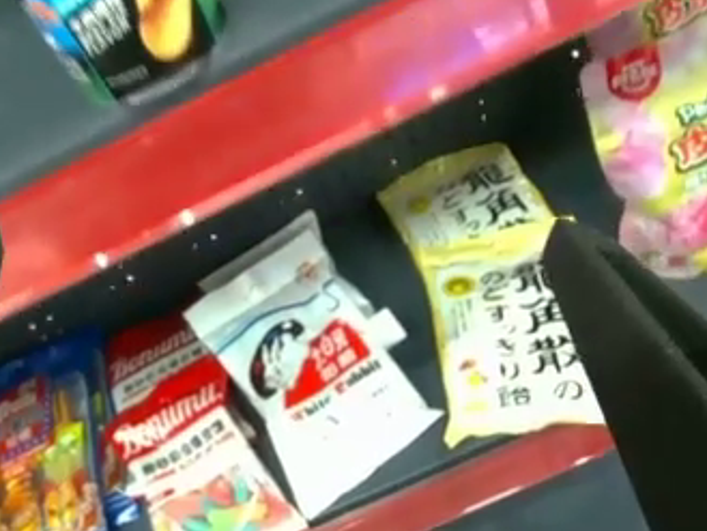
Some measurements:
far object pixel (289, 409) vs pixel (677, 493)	pixel (289, 409)
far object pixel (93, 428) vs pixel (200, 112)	pixel (93, 428)
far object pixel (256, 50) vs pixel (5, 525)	pixel (5, 525)
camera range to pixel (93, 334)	72cm
